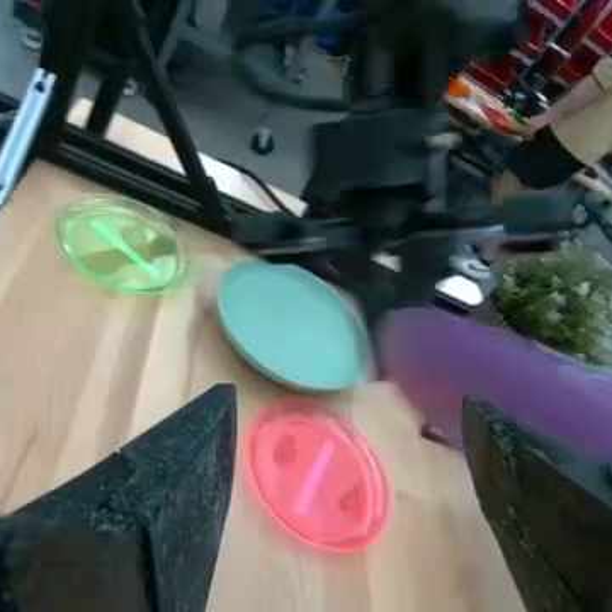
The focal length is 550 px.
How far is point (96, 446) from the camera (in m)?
0.442
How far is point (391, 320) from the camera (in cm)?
29.8
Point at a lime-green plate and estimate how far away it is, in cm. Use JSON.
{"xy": [118, 237], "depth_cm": 62.0}
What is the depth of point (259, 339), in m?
0.610
